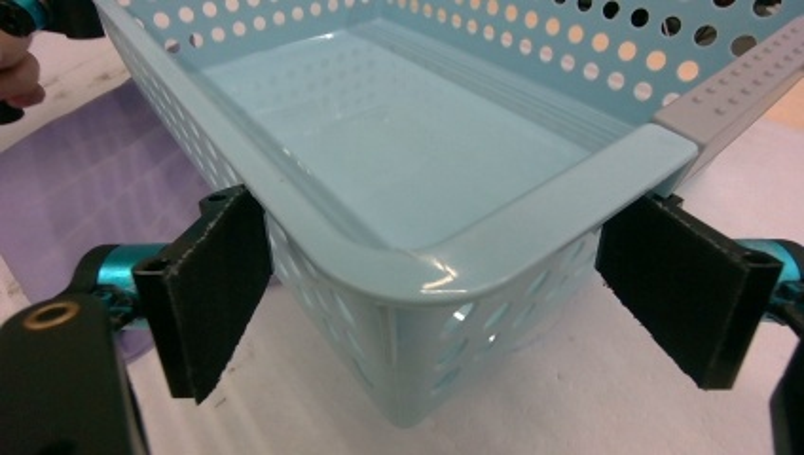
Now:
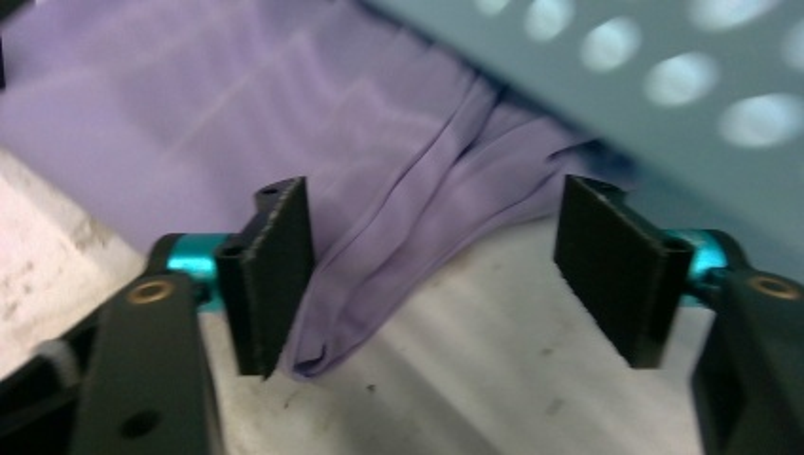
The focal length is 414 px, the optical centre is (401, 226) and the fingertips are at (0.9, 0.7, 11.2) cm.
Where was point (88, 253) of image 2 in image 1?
[12, 297]
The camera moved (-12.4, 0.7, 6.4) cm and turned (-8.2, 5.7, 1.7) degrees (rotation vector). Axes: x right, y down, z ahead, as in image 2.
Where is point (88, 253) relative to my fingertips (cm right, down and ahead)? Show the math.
Same point in image 1: (12, 297)
Lens distortion: small
Without the rotation = (12, 297) rotated by (8.2, -5.7, -1.7) degrees = (-64, 254)
Parallax in x = -64 - 88 = -152 px
Pixels from centre = -64 - 401 = -465 px
Depth = (focal length · move right - pixels from centre · move ahead) / parallax = (414 · (-12.4) - (-465) · 6.4) / (-152) = (-5133.6 - (-2976)) / (-152) = -2157.6 / (-152) = 14.2 cm
Right of the camera = (x - centre x) · depth / focal length = (88 - 401) · 14.2 / 414 = -10.7 cm
Down from the camera = (y - centre y) · depth / focal length = (253 - 226) · 14.2 / 414 = 0.9 cm
From the fingertips = (right, down, depth) - fingertips = (-10.7, 0.9, 14.2) - (0.9, 0.7, 11.2) = (-11.6, 0.2, 3.0) cm
Between the fingers? no
